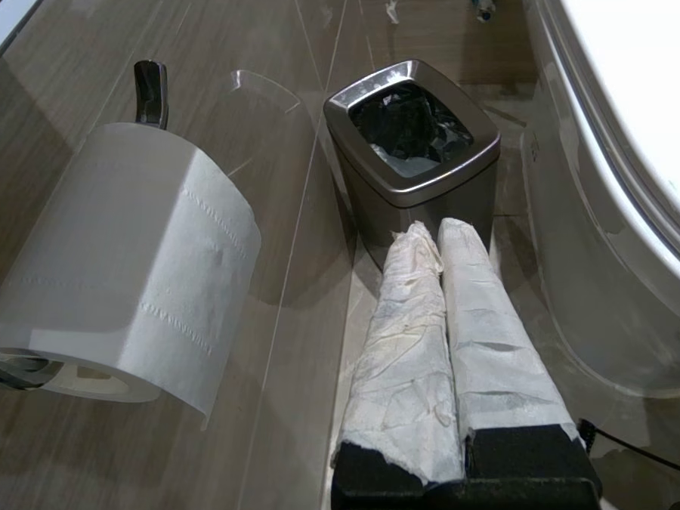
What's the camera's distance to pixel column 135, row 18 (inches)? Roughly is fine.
12 inches

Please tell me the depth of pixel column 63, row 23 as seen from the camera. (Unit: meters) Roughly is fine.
0.26 meters

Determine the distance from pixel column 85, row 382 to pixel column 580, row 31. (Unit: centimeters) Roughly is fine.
51 centimeters

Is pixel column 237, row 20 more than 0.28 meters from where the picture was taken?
Yes

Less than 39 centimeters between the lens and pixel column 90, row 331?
Yes

